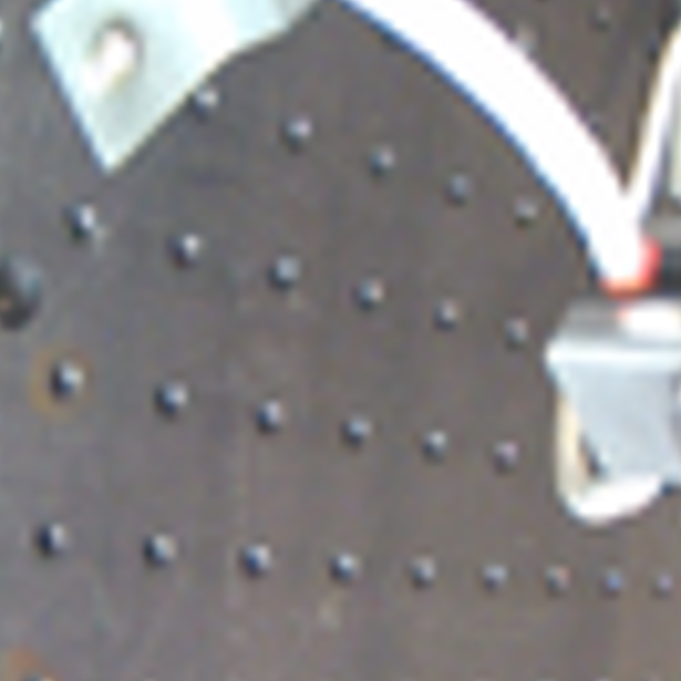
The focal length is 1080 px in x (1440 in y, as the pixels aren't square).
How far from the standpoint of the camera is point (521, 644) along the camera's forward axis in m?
0.30

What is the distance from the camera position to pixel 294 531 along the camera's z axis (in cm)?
25.2

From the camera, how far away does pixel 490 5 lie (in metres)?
0.28

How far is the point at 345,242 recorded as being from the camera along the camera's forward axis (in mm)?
259

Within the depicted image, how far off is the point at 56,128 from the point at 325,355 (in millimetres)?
76

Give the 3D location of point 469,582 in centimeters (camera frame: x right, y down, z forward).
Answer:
(3.4, 4.8, 28.4)

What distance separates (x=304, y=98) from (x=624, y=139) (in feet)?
0.38

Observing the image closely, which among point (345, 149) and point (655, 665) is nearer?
point (345, 149)

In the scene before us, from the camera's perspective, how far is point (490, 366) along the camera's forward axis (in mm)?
286

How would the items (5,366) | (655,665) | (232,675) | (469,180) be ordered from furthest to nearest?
(655,665)
(469,180)
(232,675)
(5,366)

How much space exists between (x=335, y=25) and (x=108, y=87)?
6.2 centimetres

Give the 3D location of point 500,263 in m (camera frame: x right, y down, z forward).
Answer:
(0.043, -0.016, 0.288)

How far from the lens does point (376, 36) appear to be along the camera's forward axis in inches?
10.37

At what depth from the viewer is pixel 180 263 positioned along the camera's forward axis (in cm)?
23.6

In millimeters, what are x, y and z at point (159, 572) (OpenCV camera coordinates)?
(-39, 38, 233)

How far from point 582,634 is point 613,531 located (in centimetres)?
2.5

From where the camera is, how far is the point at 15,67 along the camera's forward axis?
0.694 feet

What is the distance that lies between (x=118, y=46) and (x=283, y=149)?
46mm

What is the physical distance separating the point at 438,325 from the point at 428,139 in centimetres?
3.6

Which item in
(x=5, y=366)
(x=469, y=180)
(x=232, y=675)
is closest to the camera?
(x=5, y=366)

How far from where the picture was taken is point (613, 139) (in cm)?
31.5

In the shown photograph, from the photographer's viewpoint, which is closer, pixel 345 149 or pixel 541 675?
pixel 345 149

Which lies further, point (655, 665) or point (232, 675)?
point (655, 665)
